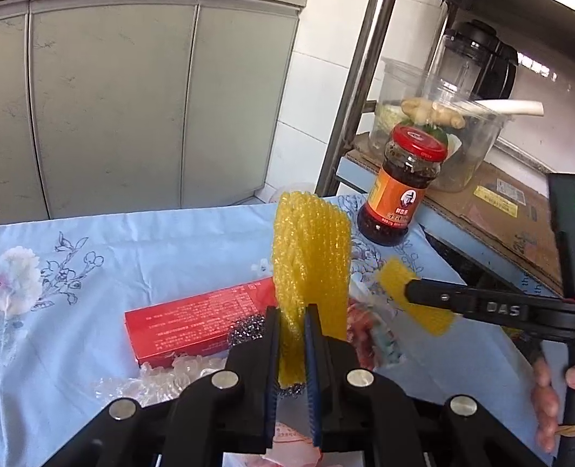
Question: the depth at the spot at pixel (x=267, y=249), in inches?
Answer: 14 inches or so.

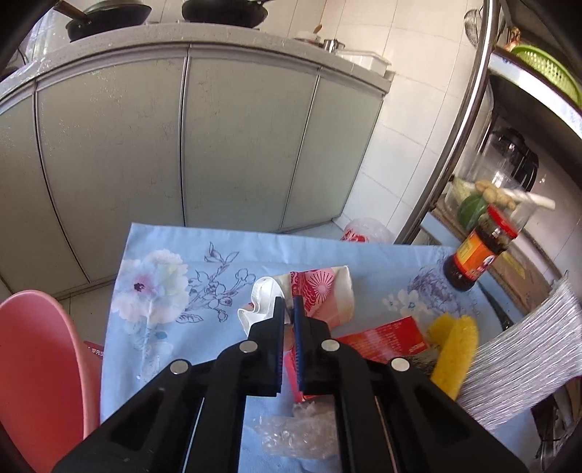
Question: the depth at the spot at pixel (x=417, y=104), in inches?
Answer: 25 inches or so.

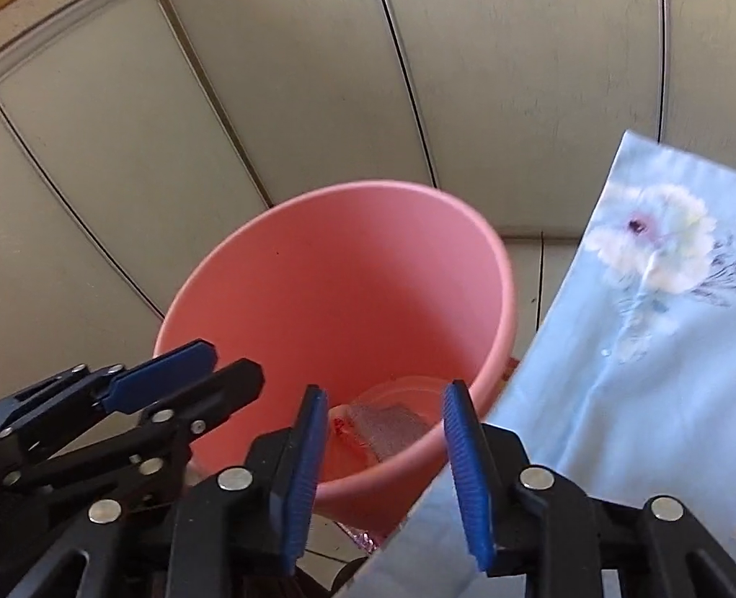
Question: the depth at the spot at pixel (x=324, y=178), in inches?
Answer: 34 inches or so.

